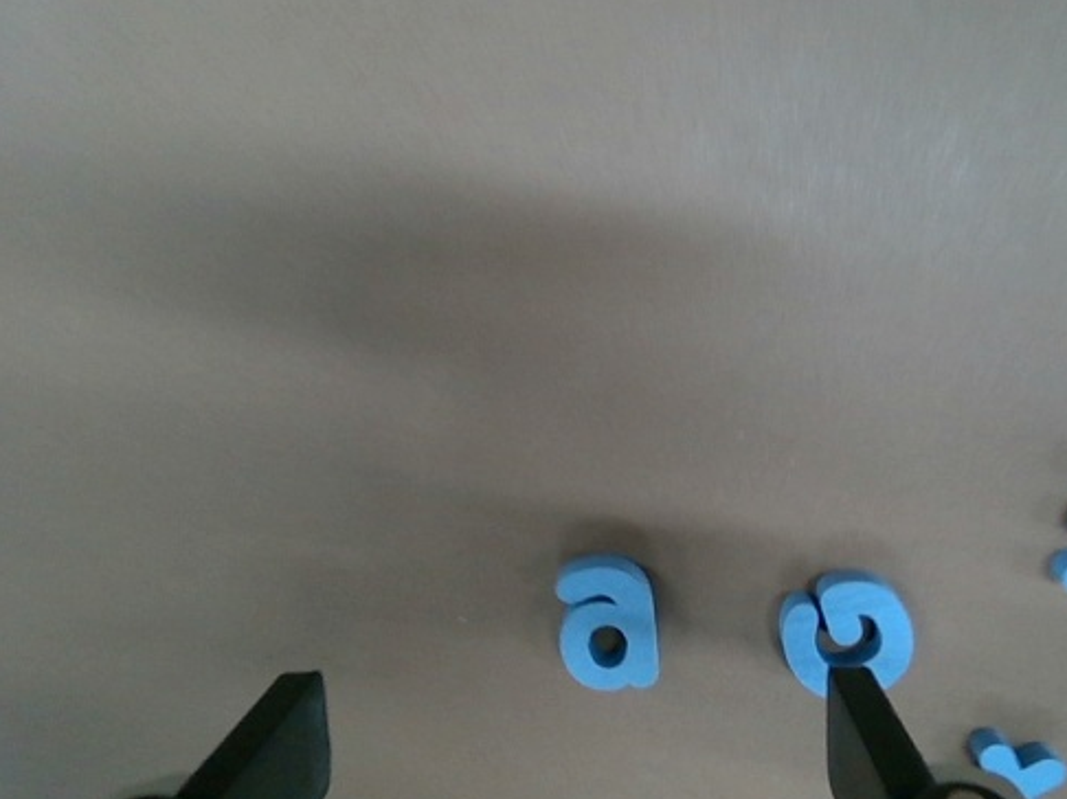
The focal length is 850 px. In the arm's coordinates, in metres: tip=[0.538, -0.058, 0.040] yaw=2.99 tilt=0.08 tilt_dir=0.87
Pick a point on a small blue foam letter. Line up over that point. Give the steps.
Small blue foam letter: at (611, 620)
Where the gripper would land: (593, 593)
Gap right in the image ≈ 0.005 m
Gap up in the image ≈ -0.006 m
Image right, in the arm's axes = (cos(yaw), sin(yaw)) = (cos(2.99), sin(2.99)) = (-0.989, 0.151)
Image up, in the arm's axes = (-sin(yaw), cos(yaw)) = (-0.151, -0.989)
Move = gap right × image right + gap up × image up = 0.005 × (-0.989, 0.151) + (-0.006) × (-0.151, -0.989) = (-0.004, 0.007) m
Goal = tip + move = (0.538, -0.058) + (-0.004, 0.007) = (0.534, -0.051) m
Length of the move = √((-0.004)² + 0.007²) = 0.008 m
Lined up to begin with (within 0.02 m)? 0.008 < 0.02, so yes
